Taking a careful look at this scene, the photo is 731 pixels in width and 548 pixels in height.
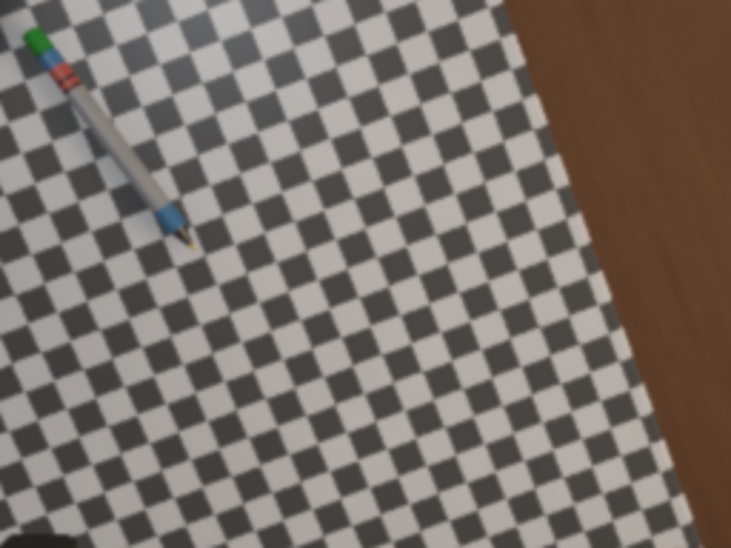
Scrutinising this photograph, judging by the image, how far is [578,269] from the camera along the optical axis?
15.73 inches

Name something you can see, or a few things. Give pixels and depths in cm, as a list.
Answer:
- pen (107, 135): 38.6 cm

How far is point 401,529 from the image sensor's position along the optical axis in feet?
1.40

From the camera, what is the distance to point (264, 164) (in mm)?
395

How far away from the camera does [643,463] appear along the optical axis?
0.42 m
